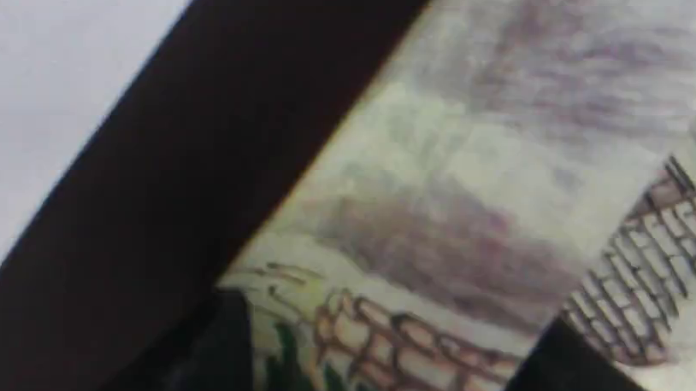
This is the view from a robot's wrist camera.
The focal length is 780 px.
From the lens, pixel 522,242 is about ten centimetres away.
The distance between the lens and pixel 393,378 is ten centimetres.
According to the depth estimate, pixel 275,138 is twelve centimetres from the camera.
